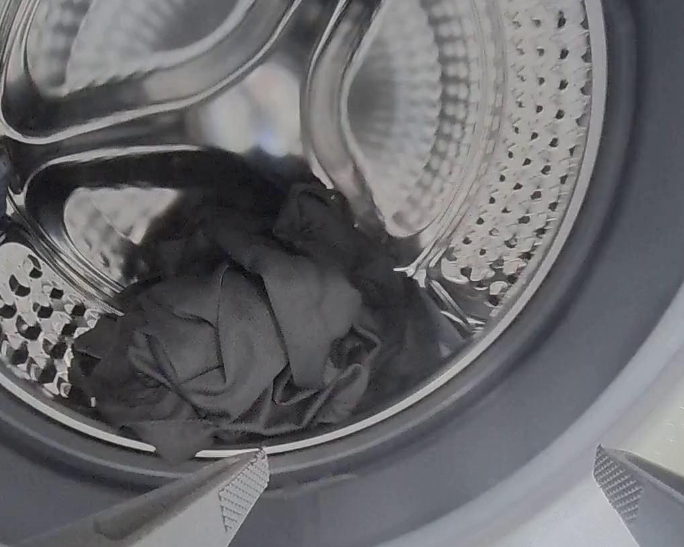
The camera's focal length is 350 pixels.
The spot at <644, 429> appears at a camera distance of 16.3 centimetres.
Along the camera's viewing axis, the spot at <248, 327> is 19.9 centimetres out.
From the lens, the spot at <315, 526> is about 15.5 centimetres away.
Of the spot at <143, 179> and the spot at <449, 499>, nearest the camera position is the spot at <449, 499>.
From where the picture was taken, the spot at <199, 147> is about 29.3 centimetres away.
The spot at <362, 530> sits 15.2 centimetres from the camera.
